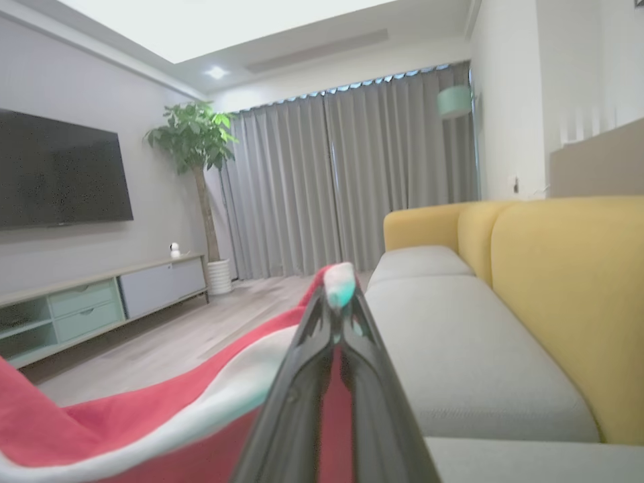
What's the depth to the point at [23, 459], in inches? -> 4.7
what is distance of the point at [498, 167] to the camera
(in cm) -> 255.1
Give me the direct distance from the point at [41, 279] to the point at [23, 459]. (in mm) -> 2680
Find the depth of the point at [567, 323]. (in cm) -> 69.0
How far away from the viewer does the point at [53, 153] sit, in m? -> 2.276
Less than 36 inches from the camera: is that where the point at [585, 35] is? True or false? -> false
